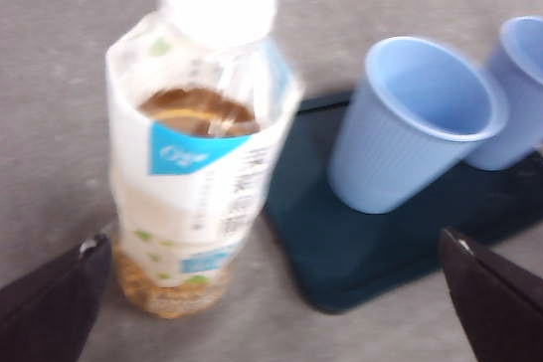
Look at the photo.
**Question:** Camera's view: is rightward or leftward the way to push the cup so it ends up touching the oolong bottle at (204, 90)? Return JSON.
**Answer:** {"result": "leftward"}

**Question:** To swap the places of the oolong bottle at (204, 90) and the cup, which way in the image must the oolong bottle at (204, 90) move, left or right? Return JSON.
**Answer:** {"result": "right"}

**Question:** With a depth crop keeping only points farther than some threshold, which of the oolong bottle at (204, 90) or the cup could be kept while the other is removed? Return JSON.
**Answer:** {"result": "the cup"}

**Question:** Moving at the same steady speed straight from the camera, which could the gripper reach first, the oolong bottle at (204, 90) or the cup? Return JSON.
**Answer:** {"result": "the oolong bottle"}

